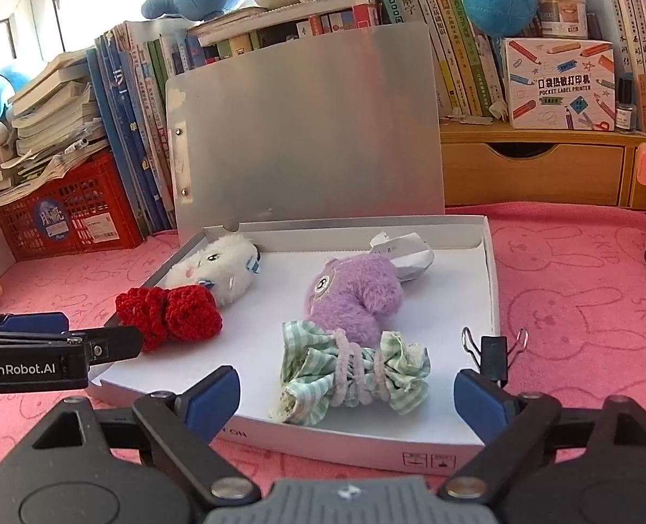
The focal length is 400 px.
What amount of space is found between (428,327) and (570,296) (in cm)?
12.1

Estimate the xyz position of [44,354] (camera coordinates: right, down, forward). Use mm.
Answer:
(-117, 37, 135)

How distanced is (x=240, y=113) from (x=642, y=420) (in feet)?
1.448

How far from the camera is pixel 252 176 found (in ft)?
1.430

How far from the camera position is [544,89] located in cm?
32.8

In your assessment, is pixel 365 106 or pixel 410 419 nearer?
pixel 410 419

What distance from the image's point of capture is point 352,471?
0.195m

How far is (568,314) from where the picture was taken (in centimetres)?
25.5

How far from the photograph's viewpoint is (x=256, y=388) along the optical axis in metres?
0.257

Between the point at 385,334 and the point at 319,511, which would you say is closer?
the point at 319,511

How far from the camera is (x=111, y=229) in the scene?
524 millimetres

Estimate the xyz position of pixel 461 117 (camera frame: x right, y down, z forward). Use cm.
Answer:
(15.5, -16.6, 41.7)

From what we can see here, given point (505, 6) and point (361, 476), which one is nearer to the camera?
point (361, 476)

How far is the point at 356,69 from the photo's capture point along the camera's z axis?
14.34 inches

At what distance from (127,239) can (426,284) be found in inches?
16.34

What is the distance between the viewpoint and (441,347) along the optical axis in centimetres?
25.3

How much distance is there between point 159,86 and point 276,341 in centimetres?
36.4

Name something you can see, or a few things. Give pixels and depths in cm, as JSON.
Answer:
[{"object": "black binder clip", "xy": [495, 351], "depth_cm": 20.0}, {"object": "green checked cloth roll", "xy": [355, 370], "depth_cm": 20.8}, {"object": "white paper tag", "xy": [404, 252], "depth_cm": 31.4}]
